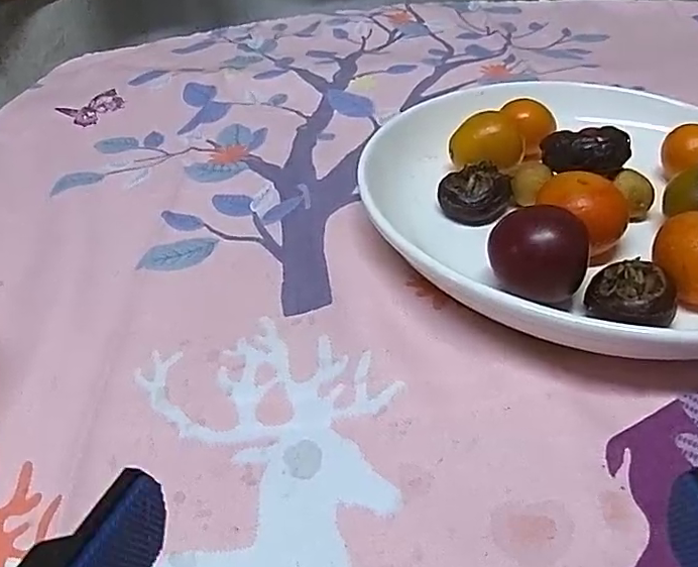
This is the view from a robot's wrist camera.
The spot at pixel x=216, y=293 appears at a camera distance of 0.288 meters.
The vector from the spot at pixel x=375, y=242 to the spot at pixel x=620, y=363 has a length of 0.131 meters.
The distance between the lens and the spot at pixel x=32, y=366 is 0.256 meters.
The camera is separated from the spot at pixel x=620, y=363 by 0.222 meters.
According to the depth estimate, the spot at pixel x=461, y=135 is 0.323 meters from the camera.
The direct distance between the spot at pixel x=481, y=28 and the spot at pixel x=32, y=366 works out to 0.524 meters.
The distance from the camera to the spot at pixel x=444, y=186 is 0.302 meters.
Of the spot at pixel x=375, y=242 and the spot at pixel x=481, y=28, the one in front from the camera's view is the spot at pixel x=375, y=242.
